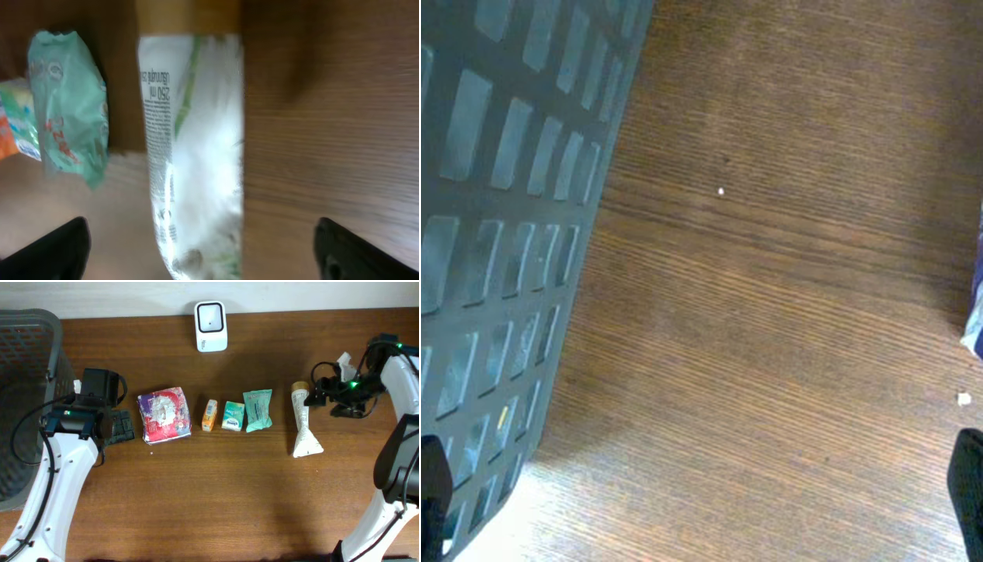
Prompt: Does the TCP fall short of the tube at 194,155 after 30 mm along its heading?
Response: no

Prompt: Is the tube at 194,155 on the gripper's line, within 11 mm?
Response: no

